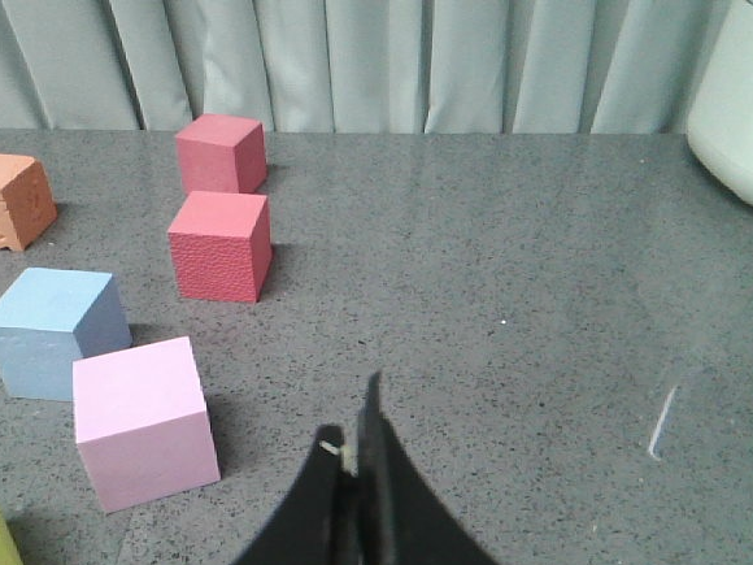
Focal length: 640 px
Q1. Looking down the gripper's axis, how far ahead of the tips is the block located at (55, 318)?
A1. about 252 millimetres

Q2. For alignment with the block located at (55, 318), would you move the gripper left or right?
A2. left

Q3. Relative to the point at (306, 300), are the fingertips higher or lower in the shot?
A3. lower

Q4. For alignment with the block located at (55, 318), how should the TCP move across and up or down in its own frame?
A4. left: 176 millimetres, down: 75 millimetres

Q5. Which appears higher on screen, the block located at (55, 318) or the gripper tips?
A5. the block located at (55, 318)

